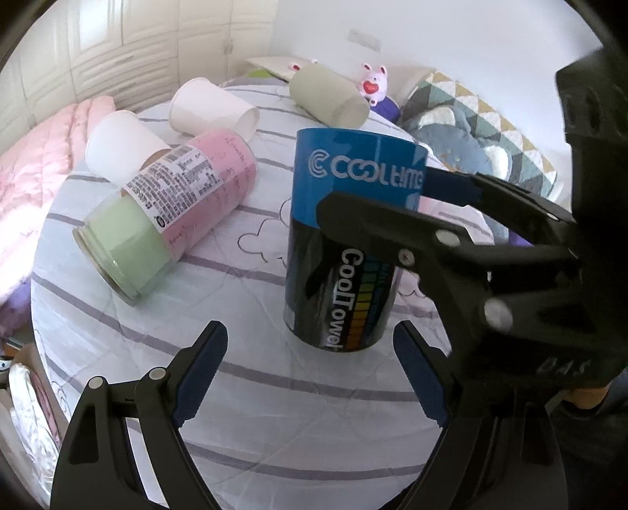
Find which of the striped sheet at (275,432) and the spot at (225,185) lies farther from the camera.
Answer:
The spot at (225,185).
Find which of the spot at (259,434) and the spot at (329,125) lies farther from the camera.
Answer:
The spot at (329,125).
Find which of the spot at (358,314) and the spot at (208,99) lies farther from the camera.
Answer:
The spot at (208,99).
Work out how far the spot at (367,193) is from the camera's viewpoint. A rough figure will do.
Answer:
3 inches.
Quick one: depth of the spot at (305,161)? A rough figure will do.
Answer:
4 inches.
